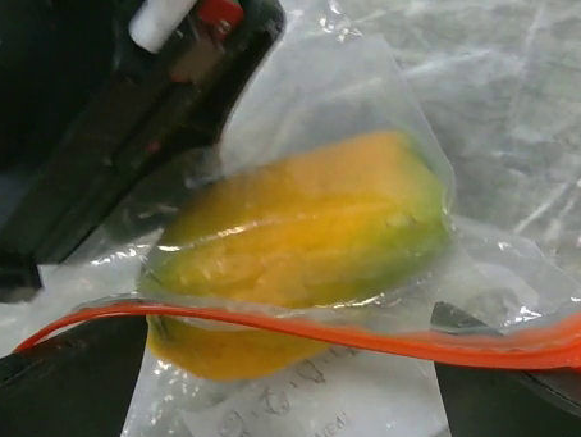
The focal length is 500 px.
TCP lateral offset to the white label @ <307, 432>: 7 millimeters right.
